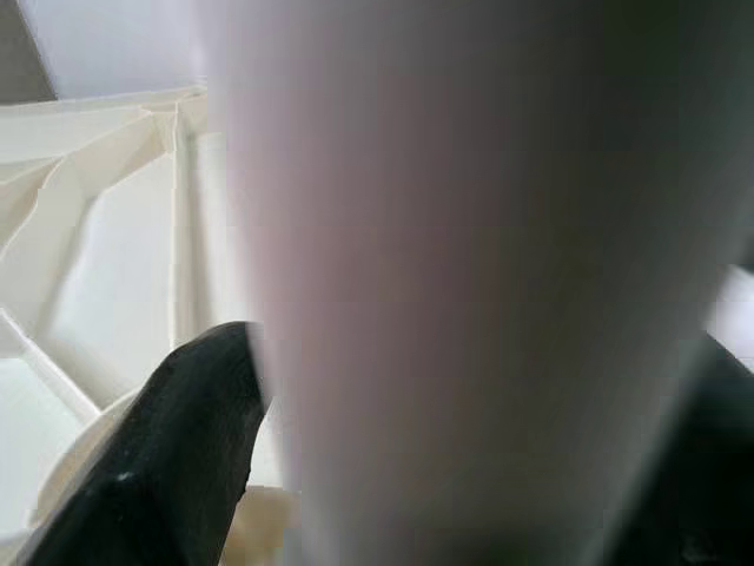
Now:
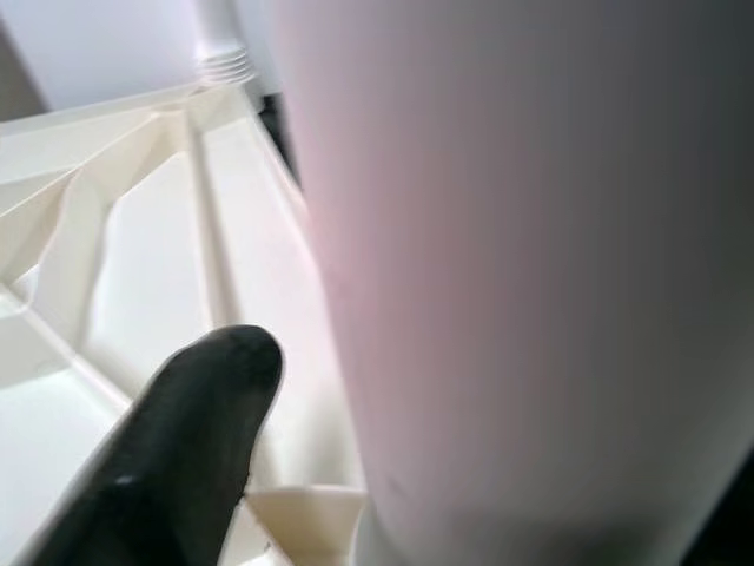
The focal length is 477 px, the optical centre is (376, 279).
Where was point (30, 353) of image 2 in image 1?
out of view
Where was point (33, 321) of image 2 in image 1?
out of view
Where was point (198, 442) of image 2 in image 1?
on the gripper
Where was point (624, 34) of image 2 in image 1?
out of view
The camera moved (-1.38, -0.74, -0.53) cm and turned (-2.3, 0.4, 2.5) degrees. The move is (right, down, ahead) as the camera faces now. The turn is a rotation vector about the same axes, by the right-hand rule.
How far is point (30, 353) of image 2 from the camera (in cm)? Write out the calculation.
Match in image 1: out of view, so can't triangulate
Depth: about 18.8 cm
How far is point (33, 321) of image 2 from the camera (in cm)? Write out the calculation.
Match in image 1: out of view, so can't triangulate
Depth: about 20.6 cm
